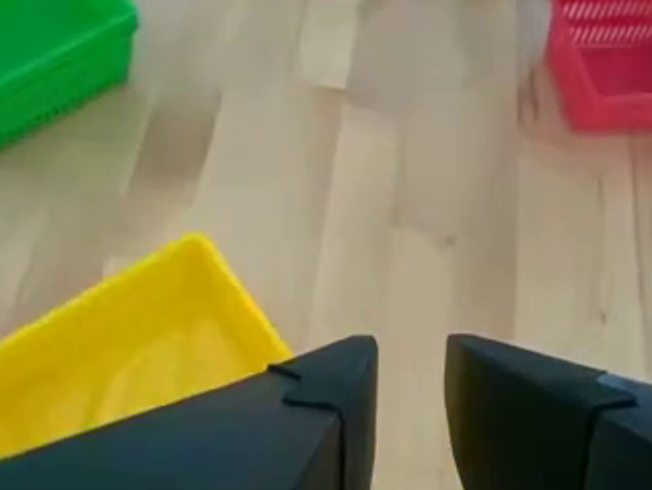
Input: Is the gap between the camera and the point at x=305, y=334 smaller than 100 cm? Write 1 for yes and 0 for no.
Output: 1
Input: How far back from the lens is the point at x=443, y=295 (cm)? Roughly is fine.
Output: 47
Input: Is the point at x=307, y=293 nearer than 70 cm to the camera or not? Write 1 for yes and 0 for no.
Output: 1
Input: Estimate the distance that separates the point at x=441, y=342 and the point at x=198, y=287. (Unit: cm) Roughly is fine.
Output: 17
Input: Find the distance between the point at x=441, y=291 and the camera. (Unit: cm) Roughly is fine.
Output: 47
Input: Need depth of the point at x=58, y=363 from the camera. (Unit: cm) Roughly is fine.
Output: 40
Input: Range to the point at x=198, y=287 (cm)? Roughly is fine.
Output: 42
